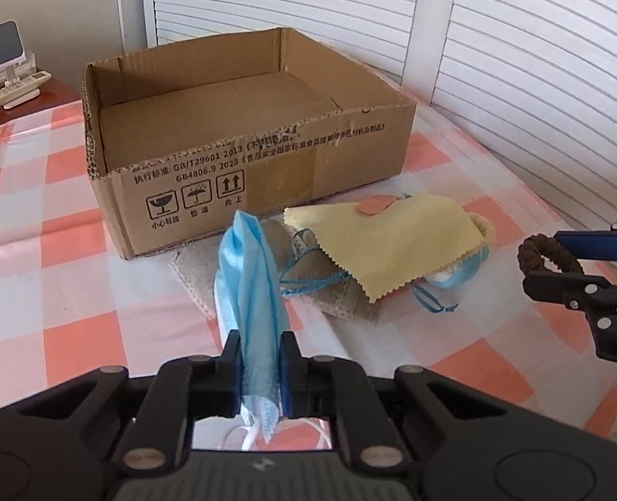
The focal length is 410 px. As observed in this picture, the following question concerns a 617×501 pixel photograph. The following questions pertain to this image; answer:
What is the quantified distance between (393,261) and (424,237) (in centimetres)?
2.9

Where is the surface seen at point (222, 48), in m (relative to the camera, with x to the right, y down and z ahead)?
(-0.096, -0.238, 0.426)

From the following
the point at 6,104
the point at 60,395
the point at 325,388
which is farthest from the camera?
the point at 6,104

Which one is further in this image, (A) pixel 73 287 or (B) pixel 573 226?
(B) pixel 573 226

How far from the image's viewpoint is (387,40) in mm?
544

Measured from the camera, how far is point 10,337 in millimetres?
210

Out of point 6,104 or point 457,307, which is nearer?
point 457,307

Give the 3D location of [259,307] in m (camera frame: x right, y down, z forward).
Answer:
(-0.015, 0.018, 0.124)

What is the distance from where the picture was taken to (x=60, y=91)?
1.889ft

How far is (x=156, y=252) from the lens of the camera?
27.2 centimetres

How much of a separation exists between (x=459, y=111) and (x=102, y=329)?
495 mm

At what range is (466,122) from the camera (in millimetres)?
504

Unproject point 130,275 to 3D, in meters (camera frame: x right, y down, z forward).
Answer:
(-0.122, 0.018, 0.261)

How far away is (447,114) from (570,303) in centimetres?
40.4

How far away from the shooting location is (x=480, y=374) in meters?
0.230

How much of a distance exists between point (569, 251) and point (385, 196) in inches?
6.20

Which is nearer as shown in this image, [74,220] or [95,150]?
[95,150]

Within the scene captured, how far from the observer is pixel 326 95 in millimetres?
421

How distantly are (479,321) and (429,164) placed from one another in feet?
0.589

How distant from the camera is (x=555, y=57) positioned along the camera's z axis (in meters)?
0.371

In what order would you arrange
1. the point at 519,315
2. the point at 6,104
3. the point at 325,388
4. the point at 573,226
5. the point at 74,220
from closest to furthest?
the point at 325,388, the point at 519,315, the point at 74,220, the point at 573,226, the point at 6,104

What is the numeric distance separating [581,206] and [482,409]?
0.504m

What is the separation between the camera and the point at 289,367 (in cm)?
9.9
